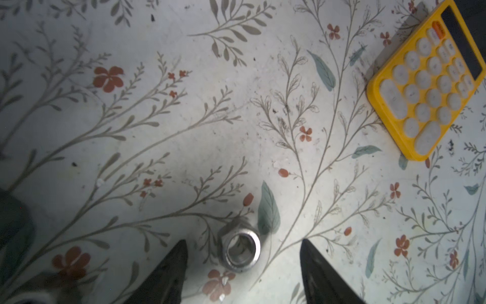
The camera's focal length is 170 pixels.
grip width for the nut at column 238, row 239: 25 mm.
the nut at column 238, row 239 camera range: 108 mm.
